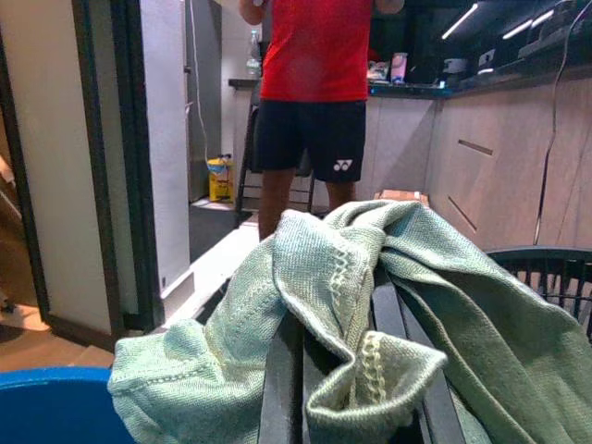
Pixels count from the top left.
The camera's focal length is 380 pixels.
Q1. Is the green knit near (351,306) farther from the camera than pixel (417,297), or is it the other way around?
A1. pixel (417,297)

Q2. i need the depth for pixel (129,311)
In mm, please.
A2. about 1102 millimetres

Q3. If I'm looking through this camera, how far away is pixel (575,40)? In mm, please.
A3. about 657 millimetres

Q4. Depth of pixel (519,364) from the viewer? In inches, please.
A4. about 3.9 inches

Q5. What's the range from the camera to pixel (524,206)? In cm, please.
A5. about 86.4 centimetres

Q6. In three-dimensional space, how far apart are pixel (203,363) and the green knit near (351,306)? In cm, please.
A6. about 5.2 centimetres

